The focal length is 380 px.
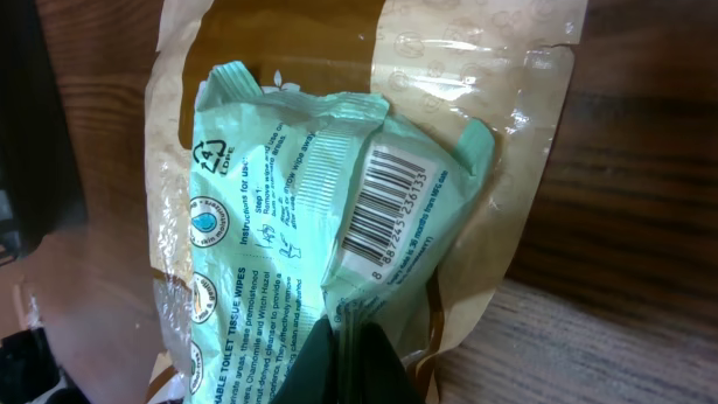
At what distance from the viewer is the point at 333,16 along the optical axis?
10.7 cm

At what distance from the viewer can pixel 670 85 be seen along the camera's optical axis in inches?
2.88

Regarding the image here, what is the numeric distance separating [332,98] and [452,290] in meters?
0.064

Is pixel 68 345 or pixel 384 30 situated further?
pixel 68 345

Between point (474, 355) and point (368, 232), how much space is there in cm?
6.0

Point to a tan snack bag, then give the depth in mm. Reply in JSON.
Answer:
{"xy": [493, 64], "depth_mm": 89}

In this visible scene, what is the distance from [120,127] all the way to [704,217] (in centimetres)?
27.0

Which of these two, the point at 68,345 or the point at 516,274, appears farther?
the point at 68,345

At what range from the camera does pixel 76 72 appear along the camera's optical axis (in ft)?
0.828

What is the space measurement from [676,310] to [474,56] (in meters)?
0.072

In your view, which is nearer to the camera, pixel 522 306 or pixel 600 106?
pixel 600 106

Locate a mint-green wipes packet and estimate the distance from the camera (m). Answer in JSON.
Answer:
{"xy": [283, 216], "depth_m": 0.093}

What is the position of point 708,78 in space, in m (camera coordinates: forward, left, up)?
(0.070, -0.065, 0.023)

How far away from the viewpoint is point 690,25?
2.74 inches

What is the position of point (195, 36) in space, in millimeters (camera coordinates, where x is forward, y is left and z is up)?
(128, 55, 56)

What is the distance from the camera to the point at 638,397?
0.294 feet

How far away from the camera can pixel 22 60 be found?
0.263m

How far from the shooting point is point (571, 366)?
0.098 meters

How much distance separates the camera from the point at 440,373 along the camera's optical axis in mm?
124
